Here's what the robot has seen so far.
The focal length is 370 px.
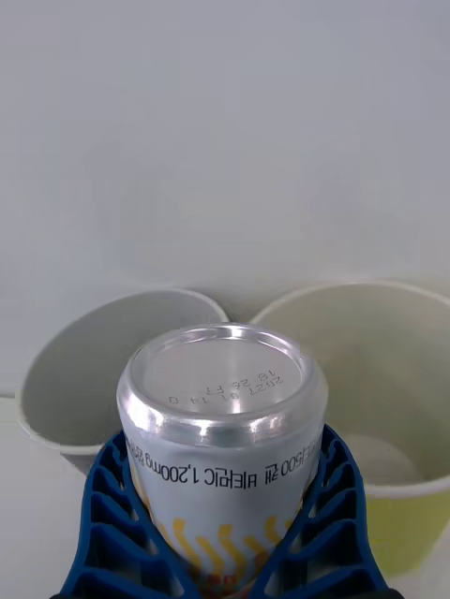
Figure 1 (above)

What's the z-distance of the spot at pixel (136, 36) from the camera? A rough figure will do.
10 inches
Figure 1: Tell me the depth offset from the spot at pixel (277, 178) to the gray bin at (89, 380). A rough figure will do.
4 inches
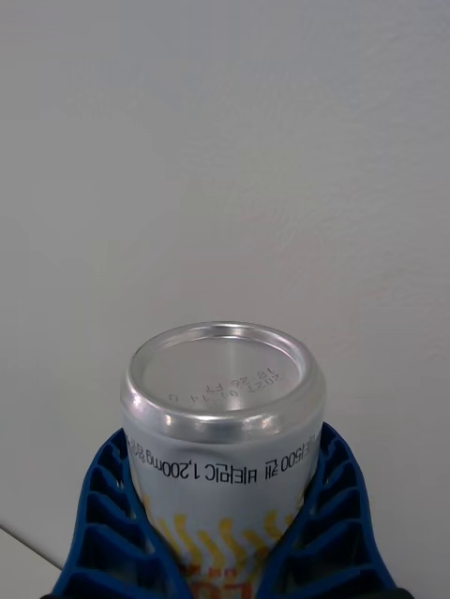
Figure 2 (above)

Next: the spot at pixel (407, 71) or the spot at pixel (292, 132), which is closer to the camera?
The spot at pixel (407, 71)
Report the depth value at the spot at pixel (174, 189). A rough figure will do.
10 inches
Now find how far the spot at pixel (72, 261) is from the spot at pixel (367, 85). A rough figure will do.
10 inches
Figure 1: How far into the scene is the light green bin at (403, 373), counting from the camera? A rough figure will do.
14 inches
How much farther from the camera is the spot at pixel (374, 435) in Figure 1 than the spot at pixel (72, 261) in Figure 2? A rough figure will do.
5 inches
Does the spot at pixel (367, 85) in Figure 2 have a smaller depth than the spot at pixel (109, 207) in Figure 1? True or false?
True
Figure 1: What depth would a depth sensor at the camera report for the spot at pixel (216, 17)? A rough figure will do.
9 inches
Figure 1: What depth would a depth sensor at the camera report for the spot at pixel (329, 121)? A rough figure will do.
11 inches
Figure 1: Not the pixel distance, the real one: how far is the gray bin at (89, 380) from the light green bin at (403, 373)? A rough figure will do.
13 inches
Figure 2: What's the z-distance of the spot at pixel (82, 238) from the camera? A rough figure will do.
12 inches
